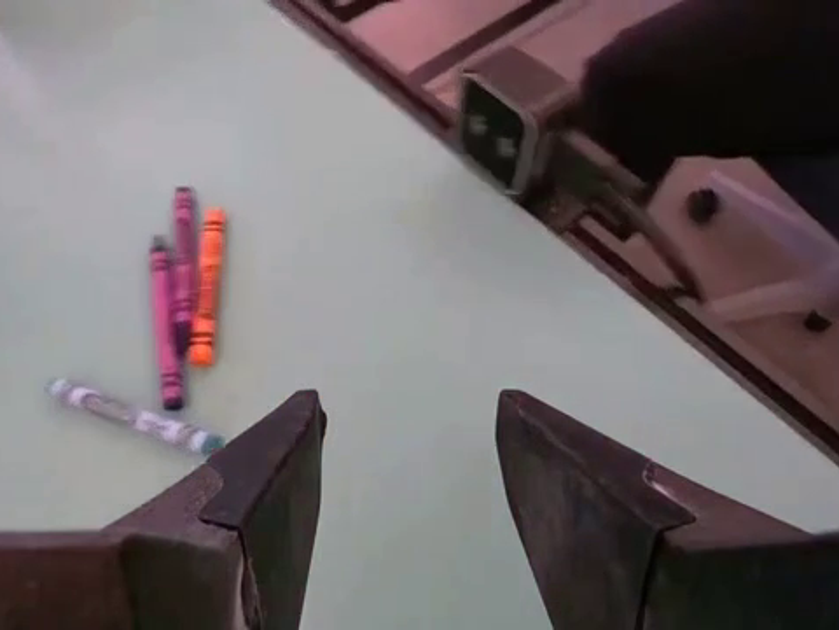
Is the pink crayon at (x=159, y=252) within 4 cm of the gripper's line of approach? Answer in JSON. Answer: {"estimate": false}
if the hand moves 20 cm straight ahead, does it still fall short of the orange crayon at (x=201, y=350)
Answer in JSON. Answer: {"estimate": false}
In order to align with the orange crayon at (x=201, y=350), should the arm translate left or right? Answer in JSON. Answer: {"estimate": "left"}
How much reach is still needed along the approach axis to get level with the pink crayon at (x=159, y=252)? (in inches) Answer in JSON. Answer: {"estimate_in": 6.2}
